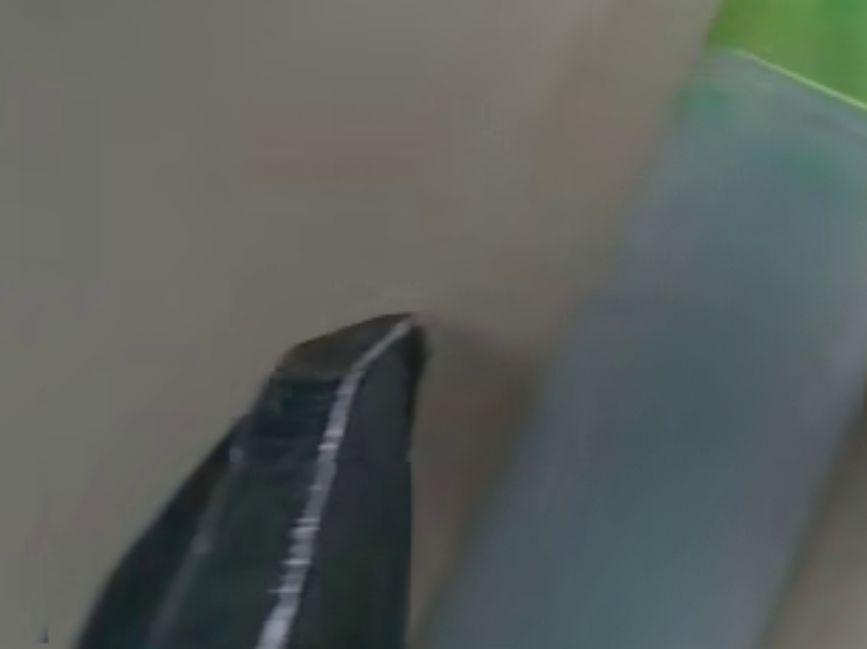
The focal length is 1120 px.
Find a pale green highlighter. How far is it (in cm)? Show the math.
Pixel: (596, 624)
Edges: (609, 266), (863, 379)
Size in pixels = √((863 − 609)² + (379 − 266)²) = 278 px
Physical size ≈ 2.4 cm
Distance from the camera = focal length × physical size ÷ size in pixels = 1120 × 2.4 ÷ 278 = 9.7 cm
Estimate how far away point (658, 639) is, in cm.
9.1
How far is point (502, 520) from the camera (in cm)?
9.5
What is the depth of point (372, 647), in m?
0.07
